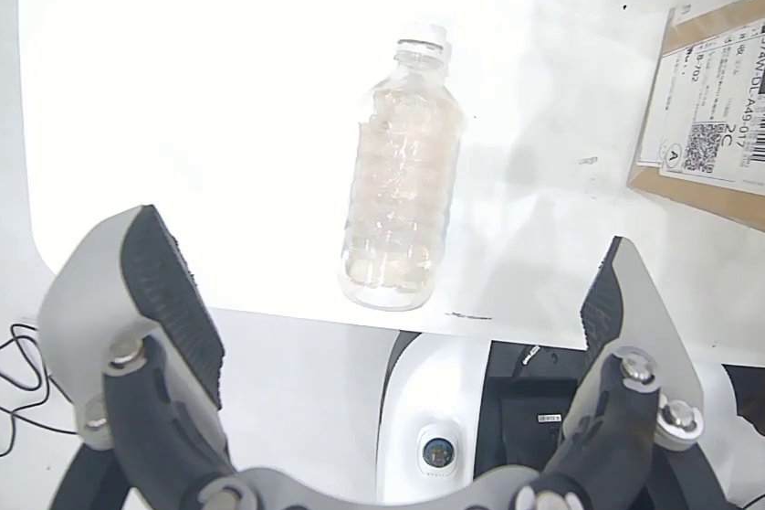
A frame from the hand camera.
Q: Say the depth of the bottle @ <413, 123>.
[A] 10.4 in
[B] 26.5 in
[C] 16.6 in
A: [A]
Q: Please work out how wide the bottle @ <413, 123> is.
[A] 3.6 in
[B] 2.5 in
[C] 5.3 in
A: [B]
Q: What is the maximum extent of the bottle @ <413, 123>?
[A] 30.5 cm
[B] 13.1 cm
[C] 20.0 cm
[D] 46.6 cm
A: [C]
